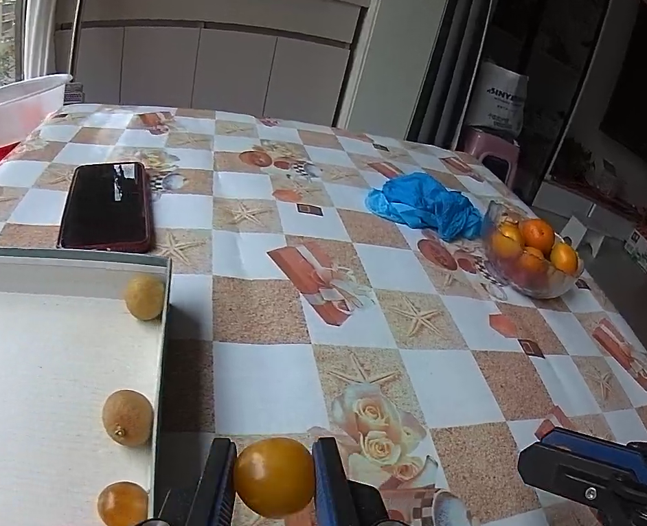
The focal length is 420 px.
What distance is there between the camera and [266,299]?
0.30 meters

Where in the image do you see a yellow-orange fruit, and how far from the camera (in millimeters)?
[275, 477], 101 millimeters

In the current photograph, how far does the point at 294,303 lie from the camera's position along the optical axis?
0.981 feet

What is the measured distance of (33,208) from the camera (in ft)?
1.06

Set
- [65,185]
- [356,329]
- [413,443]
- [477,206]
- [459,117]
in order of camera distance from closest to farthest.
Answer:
[413,443], [356,329], [65,185], [477,206], [459,117]

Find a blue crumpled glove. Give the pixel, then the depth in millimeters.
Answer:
(422, 206), 452 millimeters

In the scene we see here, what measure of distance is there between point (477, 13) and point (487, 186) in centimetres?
117.3

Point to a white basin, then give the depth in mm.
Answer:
(7,106), 769 mm

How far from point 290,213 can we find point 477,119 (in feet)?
5.19

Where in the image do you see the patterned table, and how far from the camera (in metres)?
[409, 353], 0.288 metres

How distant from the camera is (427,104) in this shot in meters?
1.61

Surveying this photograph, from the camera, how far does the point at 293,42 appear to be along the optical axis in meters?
1.49

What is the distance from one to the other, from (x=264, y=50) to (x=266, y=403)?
1564 millimetres

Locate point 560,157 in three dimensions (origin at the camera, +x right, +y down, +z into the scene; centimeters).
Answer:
(149.1, -72.0, 232.5)

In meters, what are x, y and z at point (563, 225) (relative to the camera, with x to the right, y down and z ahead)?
(1.553, -0.305, 2.437)

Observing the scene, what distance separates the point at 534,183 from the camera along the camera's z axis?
232.4 centimetres

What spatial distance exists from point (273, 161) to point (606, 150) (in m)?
2.87

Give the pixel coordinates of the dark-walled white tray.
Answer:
(154, 353)

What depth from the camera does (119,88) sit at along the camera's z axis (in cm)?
142.5

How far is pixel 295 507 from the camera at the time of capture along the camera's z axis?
10.3 centimetres

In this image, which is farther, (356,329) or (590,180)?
(590,180)

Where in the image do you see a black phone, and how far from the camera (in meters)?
[106, 206], 0.335 meters

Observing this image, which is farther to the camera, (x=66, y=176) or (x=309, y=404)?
(x=66, y=176)
